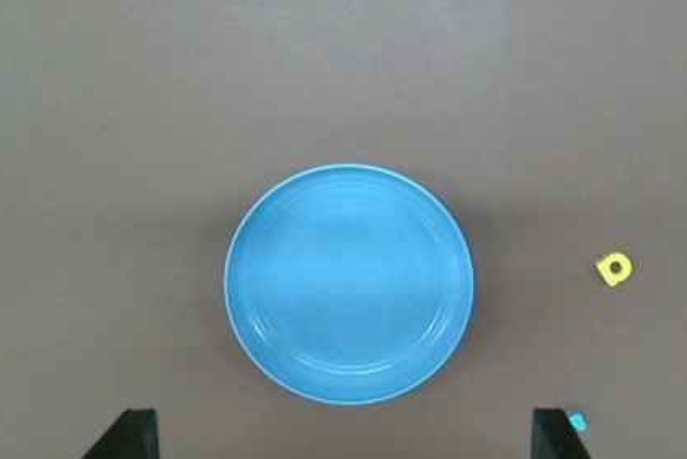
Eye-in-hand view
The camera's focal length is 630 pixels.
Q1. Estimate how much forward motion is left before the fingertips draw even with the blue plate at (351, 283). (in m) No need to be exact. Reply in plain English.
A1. Around 0.36 m to go.

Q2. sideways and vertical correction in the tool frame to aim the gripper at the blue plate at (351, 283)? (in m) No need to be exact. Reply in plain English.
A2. Go 0.02 m to the left and 0.05 m down.

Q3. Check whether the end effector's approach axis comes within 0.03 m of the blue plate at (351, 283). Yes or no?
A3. no

